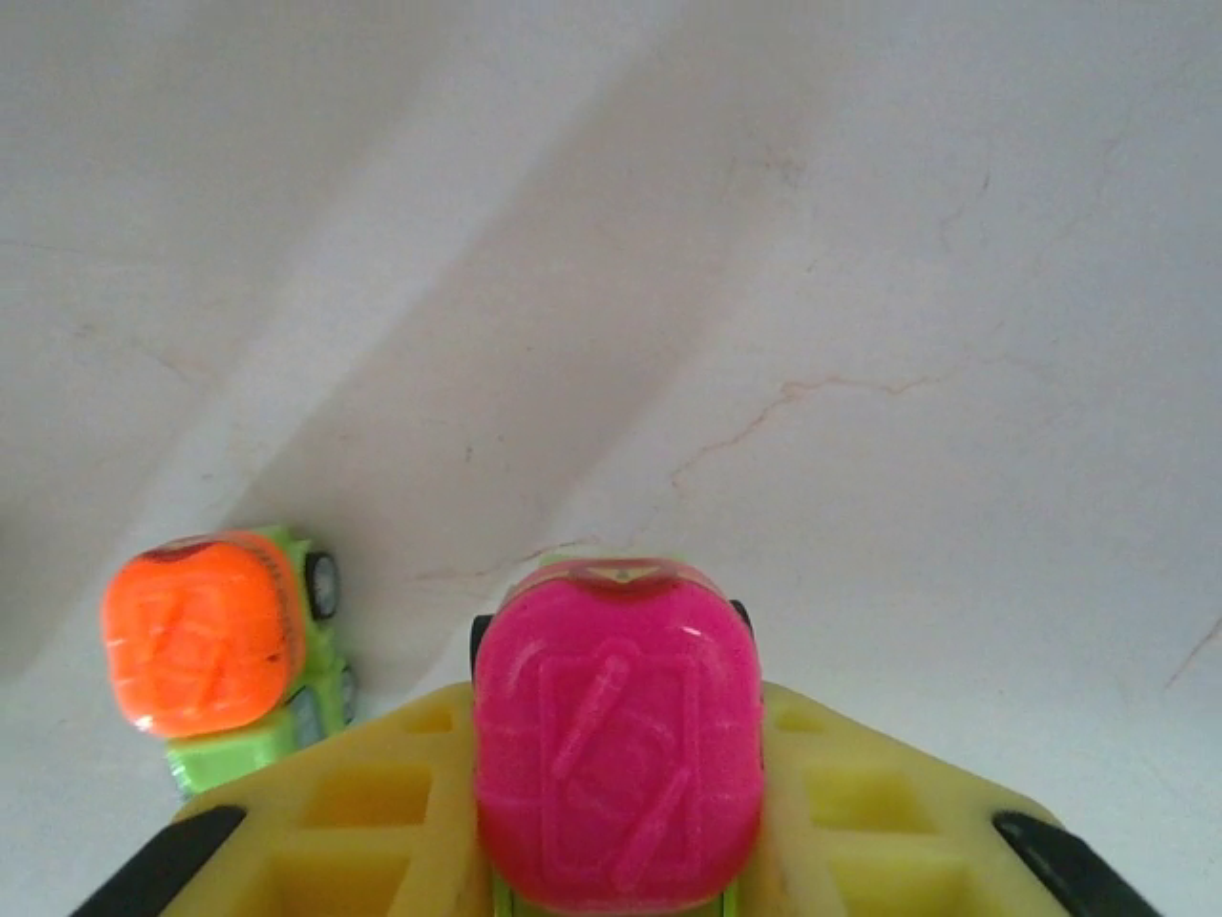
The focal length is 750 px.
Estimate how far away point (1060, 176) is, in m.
0.148
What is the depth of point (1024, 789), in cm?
15.8
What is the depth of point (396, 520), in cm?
14.6
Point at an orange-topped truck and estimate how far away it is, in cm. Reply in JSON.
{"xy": [231, 669], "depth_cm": 11.2}
